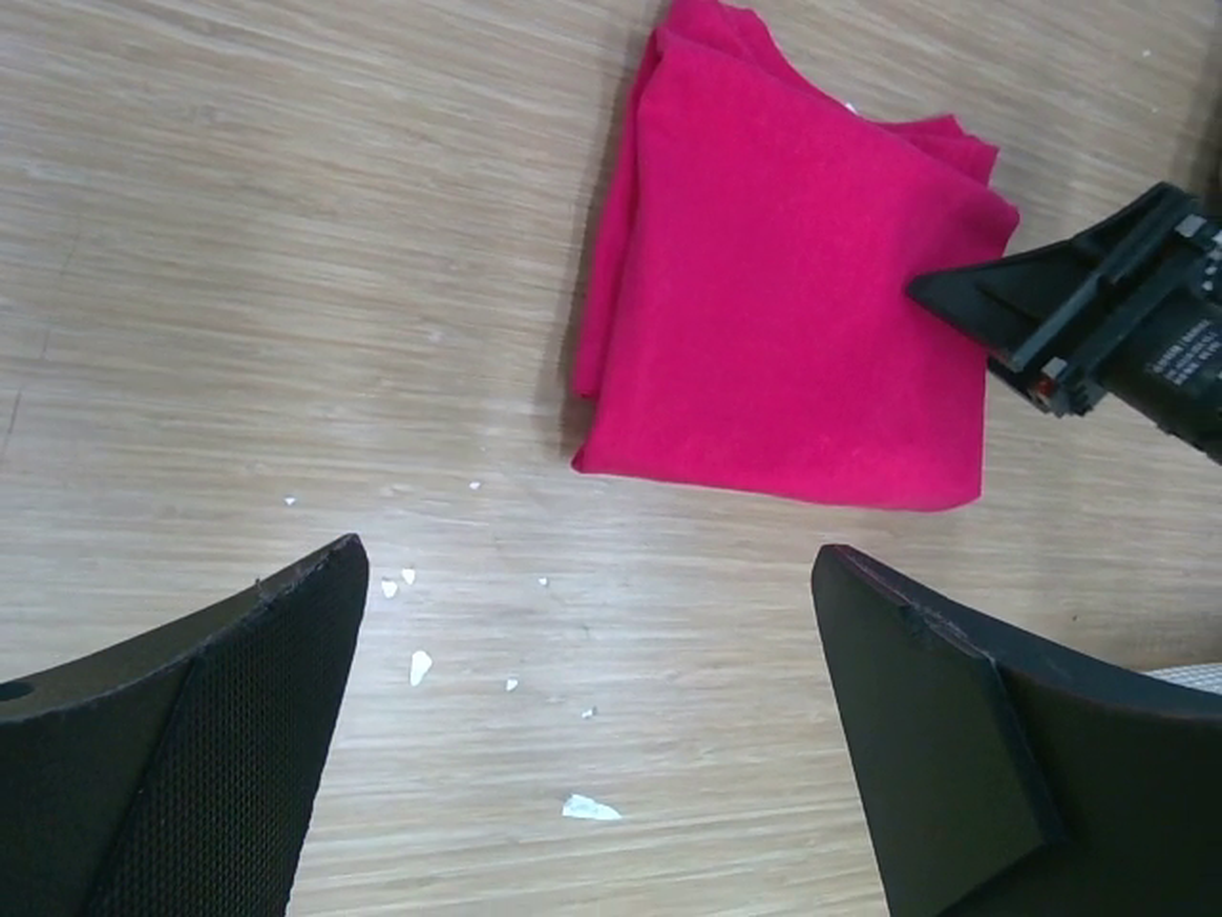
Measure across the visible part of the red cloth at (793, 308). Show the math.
True size ~ 20.2 cm
Edge pixels: (768, 492), (823, 95)
Size in the image = sqrt((823 - 768)**2 + (492 - 95)**2) = 401 px
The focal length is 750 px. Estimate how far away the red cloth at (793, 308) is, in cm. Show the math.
Depth = focal length * true size / size in the image = 750 * 20.2 / 401 = 37.8 cm
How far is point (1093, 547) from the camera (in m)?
0.530
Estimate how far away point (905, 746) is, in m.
0.106
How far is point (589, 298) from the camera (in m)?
0.355
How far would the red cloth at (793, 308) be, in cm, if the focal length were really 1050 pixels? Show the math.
Depth = focal length * true size / size in the image = 1050 * 20.2 / 401 = 52.9 cm
